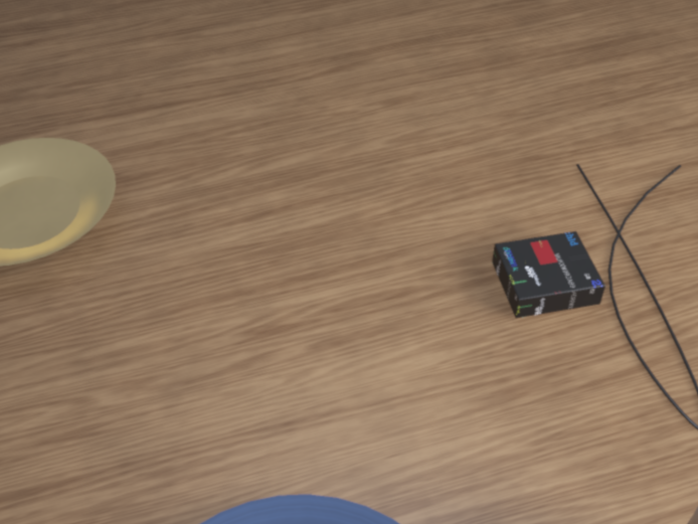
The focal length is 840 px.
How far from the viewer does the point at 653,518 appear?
653mm

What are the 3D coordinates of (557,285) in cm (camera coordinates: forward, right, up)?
(78.0, 19.3, -2.1)

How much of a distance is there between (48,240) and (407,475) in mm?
450

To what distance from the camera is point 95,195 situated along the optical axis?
90.5cm

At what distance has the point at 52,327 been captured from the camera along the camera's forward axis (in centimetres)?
79.7

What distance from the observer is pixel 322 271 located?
2.748 feet

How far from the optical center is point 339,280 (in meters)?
0.829

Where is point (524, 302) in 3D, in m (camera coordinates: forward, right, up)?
(0.774, 0.161, -0.037)

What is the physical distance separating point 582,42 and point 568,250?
0.412 meters

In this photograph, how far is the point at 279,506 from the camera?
2.112ft

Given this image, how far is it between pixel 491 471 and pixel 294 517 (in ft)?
0.539

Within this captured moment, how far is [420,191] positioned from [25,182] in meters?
0.440

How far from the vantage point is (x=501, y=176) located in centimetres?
92.6

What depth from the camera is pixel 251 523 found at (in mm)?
638
